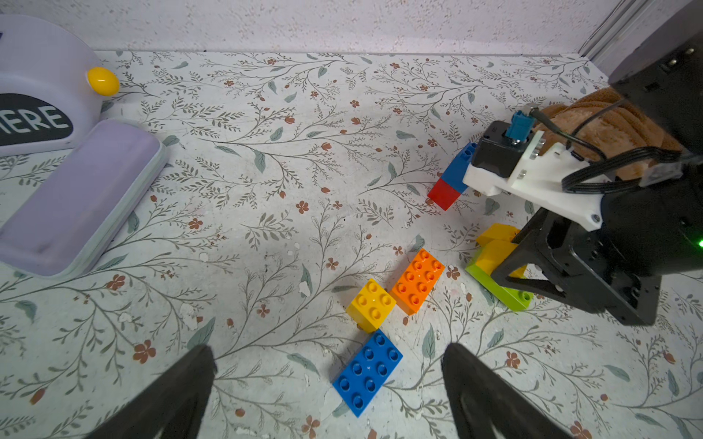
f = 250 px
Measured along the camera's axes, the move that sends the blue brick at (364, 375) to where the orange brick at (418, 279) is comes to 6 cm to the right, 7 cm up and 4 cm forward.
Sliding the blue brick at (364, 375) over to the yellow square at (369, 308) would move it in the image in this vertical direction: up.
